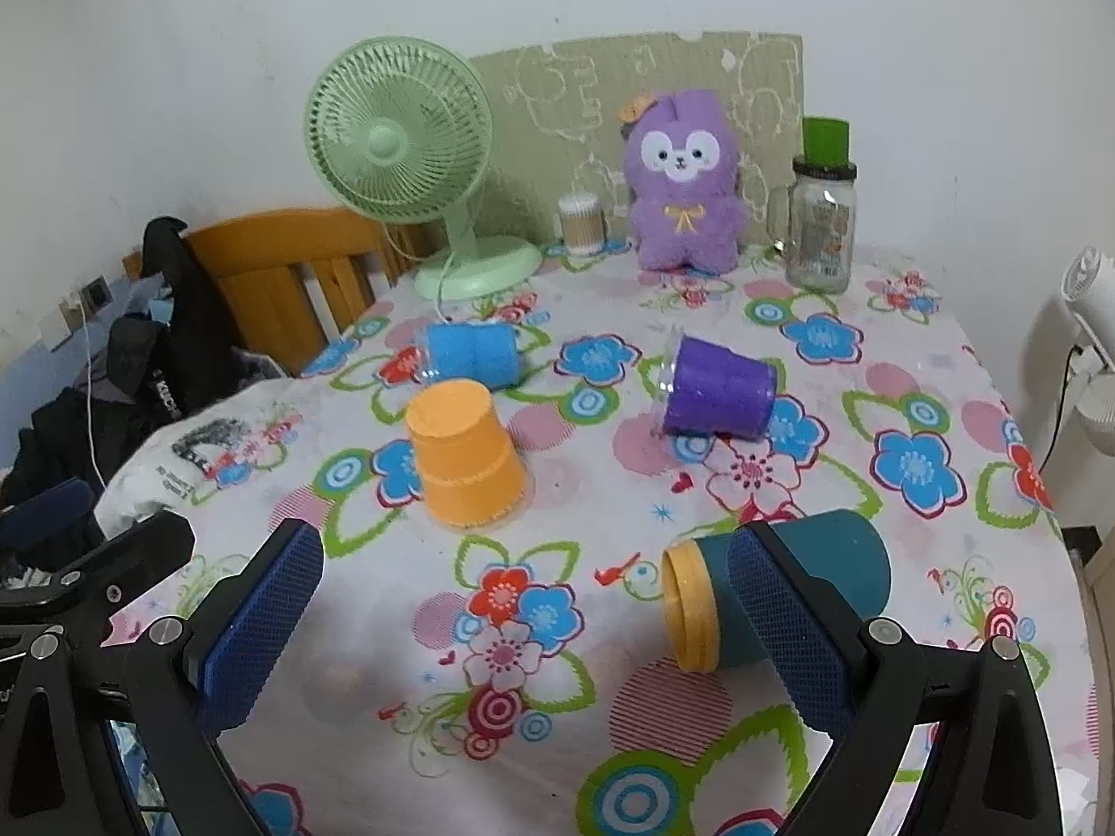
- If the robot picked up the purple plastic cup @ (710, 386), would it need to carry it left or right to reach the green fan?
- Left
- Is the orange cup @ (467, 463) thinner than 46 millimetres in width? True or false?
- False
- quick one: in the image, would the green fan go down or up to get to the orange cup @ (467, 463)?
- Down
